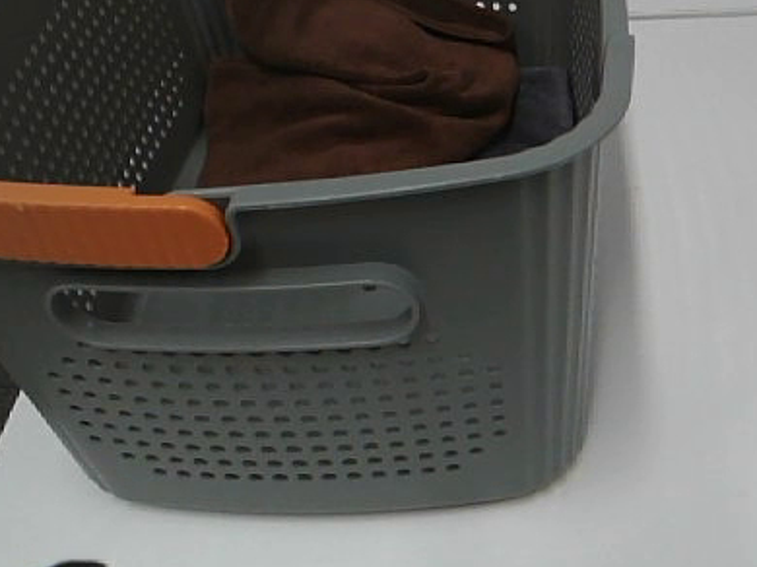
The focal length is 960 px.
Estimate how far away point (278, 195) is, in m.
0.254
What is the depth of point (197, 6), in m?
0.531
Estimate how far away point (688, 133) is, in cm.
54.0
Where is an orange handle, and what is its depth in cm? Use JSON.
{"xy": [59, 214], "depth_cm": 25.2}
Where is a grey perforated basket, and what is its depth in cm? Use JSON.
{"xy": [330, 400], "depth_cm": 32.8}
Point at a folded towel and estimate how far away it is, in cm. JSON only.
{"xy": [358, 80], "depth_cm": 49.5}
